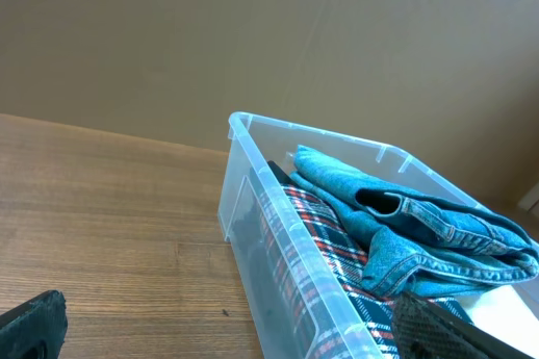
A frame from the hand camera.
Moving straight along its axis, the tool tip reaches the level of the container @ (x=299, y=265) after 4.0 inches.
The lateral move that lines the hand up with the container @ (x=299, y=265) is 1.7 inches to the right.
